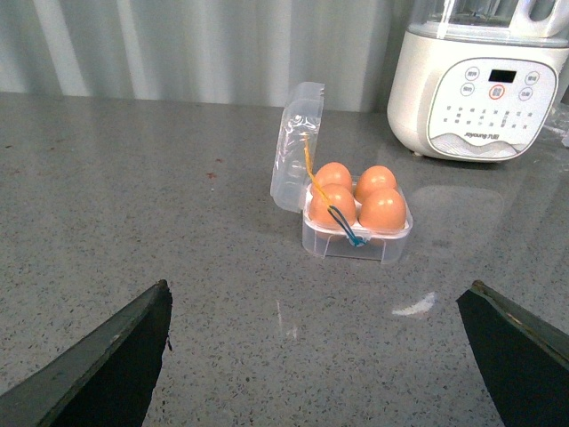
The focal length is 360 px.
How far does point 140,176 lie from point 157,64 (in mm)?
375

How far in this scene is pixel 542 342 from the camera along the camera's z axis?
74 millimetres

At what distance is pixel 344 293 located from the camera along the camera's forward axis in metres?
0.294

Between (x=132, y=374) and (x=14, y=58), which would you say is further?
(x=14, y=58)

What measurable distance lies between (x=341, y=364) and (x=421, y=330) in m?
0.071

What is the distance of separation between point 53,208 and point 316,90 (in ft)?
0.995

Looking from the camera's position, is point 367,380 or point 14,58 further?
point 14,58

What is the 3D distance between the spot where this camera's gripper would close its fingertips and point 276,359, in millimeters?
155

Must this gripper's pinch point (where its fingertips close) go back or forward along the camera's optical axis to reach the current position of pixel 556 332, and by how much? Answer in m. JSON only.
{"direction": "back", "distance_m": 0.025}

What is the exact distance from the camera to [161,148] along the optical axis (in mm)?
534

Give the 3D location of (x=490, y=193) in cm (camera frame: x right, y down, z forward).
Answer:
(26.9, -3.3, 46.0)

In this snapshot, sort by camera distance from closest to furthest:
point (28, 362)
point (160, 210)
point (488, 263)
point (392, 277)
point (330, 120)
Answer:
point (28, 362)
point (392, 277)
point (488, 263)
point (160, 210)
point (330, 120)

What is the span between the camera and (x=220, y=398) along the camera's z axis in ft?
0.702

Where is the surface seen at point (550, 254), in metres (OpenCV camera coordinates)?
(0.269, 0.036, 0.354)

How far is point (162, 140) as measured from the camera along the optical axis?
21.99 inches

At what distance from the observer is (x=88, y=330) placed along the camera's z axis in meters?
0.250

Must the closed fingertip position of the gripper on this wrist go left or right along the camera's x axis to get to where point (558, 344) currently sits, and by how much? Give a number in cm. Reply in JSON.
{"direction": "right", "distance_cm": 4.8}

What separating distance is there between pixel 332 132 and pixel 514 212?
321mm

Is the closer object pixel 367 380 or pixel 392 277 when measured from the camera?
pixel 367 380

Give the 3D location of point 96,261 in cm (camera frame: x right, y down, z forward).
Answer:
(-16.5, 3.8, 31.0)

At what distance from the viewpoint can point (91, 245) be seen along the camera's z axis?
330 millimetres

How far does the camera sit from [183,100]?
29.63 inches

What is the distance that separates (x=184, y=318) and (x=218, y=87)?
1.935 feet

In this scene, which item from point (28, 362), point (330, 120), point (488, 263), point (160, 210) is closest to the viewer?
point (28, 362)

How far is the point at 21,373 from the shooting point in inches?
8.70

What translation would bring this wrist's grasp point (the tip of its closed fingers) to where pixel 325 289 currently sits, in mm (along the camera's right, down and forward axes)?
(26, 38, 195)

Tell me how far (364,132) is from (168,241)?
1.413ft
